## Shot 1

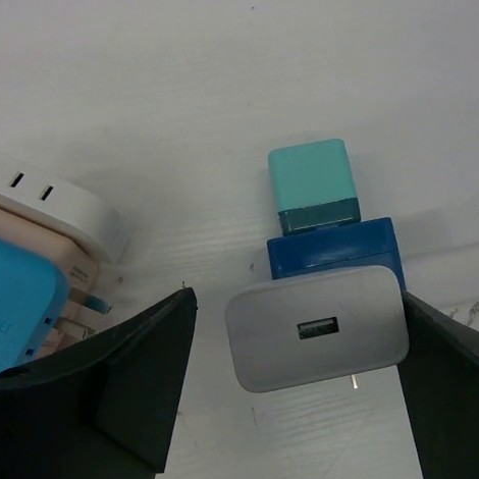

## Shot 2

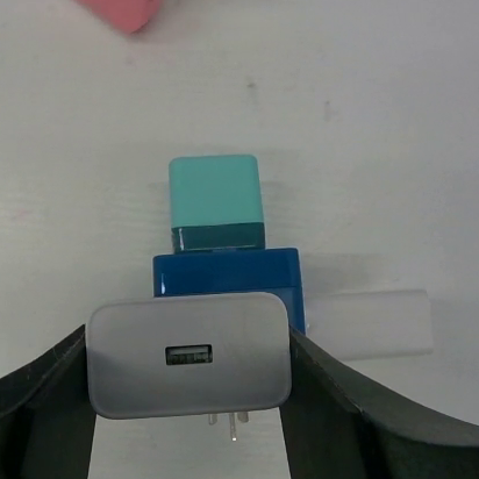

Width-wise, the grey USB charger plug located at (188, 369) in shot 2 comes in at 31 mm.
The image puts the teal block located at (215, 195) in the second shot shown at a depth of 198 mm.
